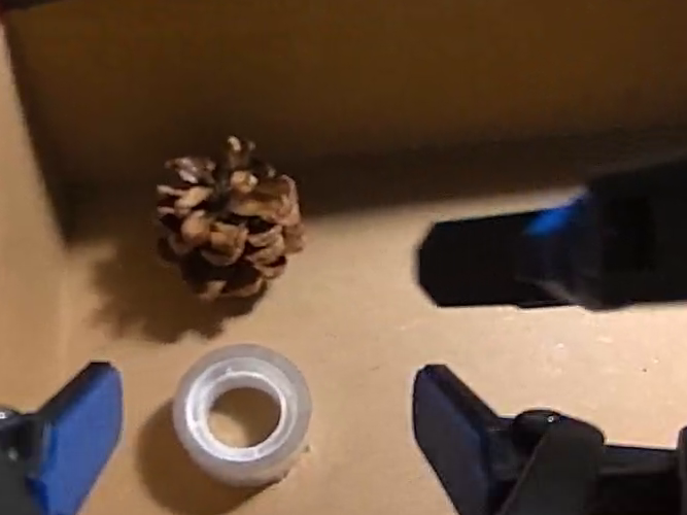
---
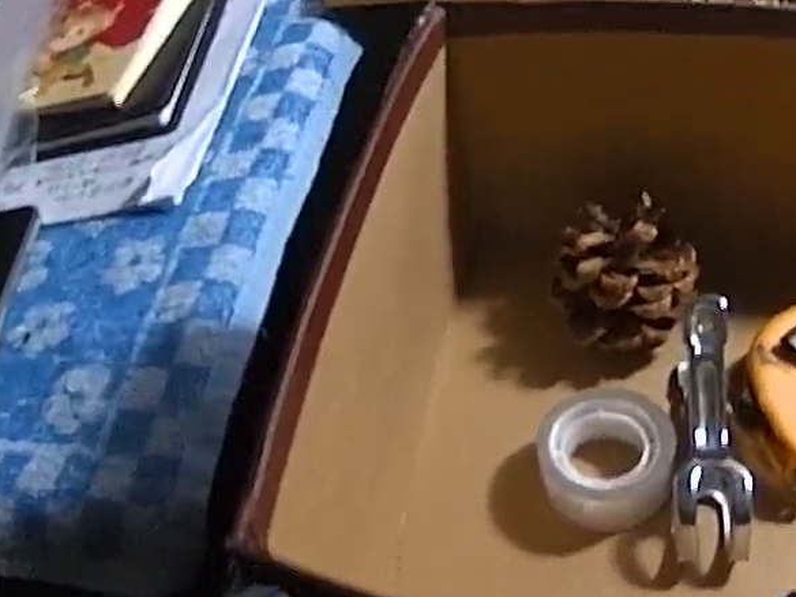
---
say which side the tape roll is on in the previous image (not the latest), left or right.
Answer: Left.
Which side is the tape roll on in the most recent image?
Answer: Right.
